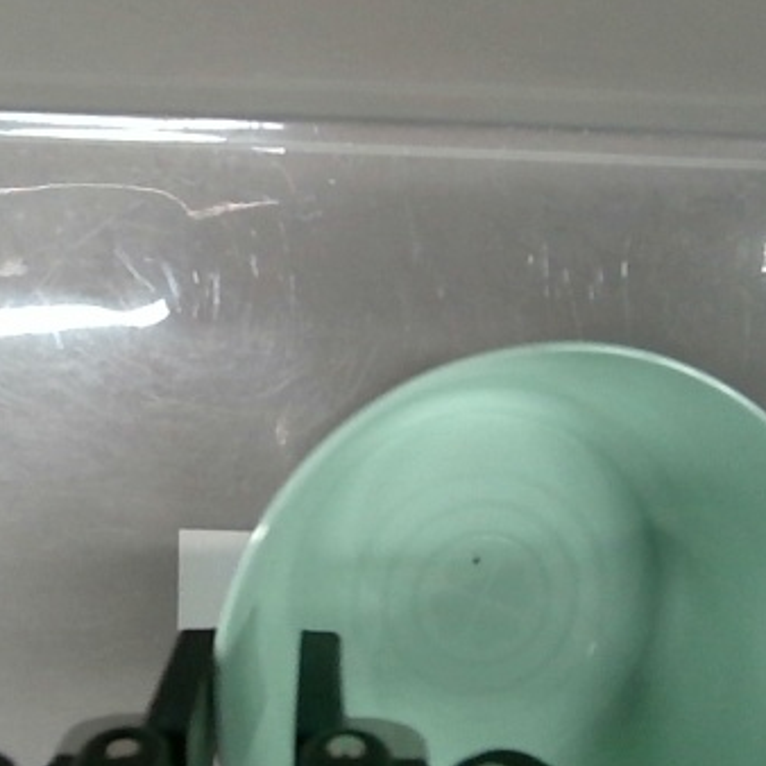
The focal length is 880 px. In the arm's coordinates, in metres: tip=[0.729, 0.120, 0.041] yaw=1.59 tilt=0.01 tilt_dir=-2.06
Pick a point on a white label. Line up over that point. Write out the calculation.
White label: at (209, 563)
Where the gripper would land: (255, 717)
Offset right in the image ≈ -0.014 m
Offset up in the image ≈ 0.017 m
Image right, in the arm's axes = (cos(yaw), sin(yaw)) = (cos(1.59), sin(1.59)) = (-0.019, 1.000)
Image up, in the arm's axes = (-sin(yaw), cos(yaw)) = (-1.000, -0.019)
Move = offset right * image right + offset up * image up = -0.014 * (-0.019, 1.000) + 0.017 * (-1.000, -0.019) = (-0.017, -0.014) m
Target = tip + move = (0.729, 0.120) + (-0.017, -0.014) = (0.712, 0.106) m
Length of the move = sqrt((-0.017)^2 + (-0.014)^2) = 0.022 m
Lined up to begin with (within 0.02 m)? 0.022 >= 0.02, so no
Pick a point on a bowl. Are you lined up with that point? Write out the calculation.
Bowl: at (576, 606)
Where the gripper would land: (255, 717)
Offset right in the image ≈ 0.072 m
Offset up in the image ≈ 0.005 m
Image right, in the arm's axes = (cos(yaw), sin(yaw)) = (cos(1.59), sin(1.59)) = (-0.019, 1.000)
Image up, in the arm's axes = (-sin(yaw), cos(yaw)) = (-1.000, -0.019)
Move = offset right * image right + offset up * image up = 0.072 * (-0.019, 1.000) + 0.005 * (-1.000, -0.019) = (-0.006, 0.072) m
Target = tip + move = (0.729, 0.120) + (-0.006, 0.072) = (0.723, 0.192) m
Length of the move = sqrt((-0.006)^2 + 0.072^2) = 0.072 m
Lined up (within 0.02 m)? 0.072 >= 0.02, so no
